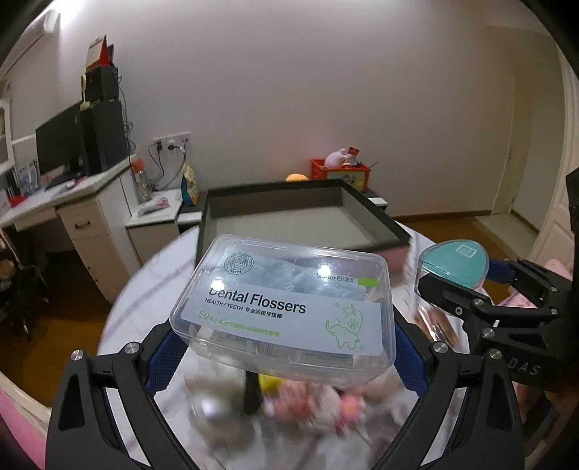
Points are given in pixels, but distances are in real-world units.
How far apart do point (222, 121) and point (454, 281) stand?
131.4 centimetres

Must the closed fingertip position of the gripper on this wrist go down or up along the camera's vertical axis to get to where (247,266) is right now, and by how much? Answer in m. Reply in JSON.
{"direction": "up", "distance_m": 0.022}

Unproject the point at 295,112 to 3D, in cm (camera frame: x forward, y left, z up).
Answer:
(117.2, -6.7, 74.6)

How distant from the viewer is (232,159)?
126.0cm

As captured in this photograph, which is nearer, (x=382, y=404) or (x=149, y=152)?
(x=382, y=404)

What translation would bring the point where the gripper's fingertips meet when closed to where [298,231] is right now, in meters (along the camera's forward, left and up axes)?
(0.246, -0.023, 0.045)

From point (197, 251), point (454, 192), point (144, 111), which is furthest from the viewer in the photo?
point (454, 192)

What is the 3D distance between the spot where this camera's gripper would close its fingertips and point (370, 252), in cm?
16.0

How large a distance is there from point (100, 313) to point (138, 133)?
110.8 centimetres

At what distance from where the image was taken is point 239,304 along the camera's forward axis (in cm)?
8.3

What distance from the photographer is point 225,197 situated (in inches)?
15.90

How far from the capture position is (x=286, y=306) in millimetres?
82

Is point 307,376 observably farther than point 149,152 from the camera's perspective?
No

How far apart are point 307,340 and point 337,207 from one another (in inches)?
16.02

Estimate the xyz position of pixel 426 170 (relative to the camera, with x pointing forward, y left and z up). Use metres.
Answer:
(1.560, -1.214, 0.580)

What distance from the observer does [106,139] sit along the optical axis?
77.7 centimetres

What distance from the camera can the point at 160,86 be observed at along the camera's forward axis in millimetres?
906

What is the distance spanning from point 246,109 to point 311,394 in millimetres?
1314

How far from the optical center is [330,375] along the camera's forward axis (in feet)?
0.240

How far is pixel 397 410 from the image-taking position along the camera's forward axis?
0.447ft

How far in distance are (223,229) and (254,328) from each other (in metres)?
0.322

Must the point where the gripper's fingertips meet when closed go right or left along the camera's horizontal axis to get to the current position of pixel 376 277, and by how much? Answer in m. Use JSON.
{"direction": "right", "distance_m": 0.041}

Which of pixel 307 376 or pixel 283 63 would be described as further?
pixel 283 63

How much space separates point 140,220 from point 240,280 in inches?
44.90

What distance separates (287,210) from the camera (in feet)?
1.443

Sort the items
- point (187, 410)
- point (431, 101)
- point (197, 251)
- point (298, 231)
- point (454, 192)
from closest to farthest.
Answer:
point (187, 410)
point (197, 251)
point (298, 231)
point (431, 101)
point (454, 192)

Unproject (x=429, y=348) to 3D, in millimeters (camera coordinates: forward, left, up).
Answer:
(65, -56, -43)
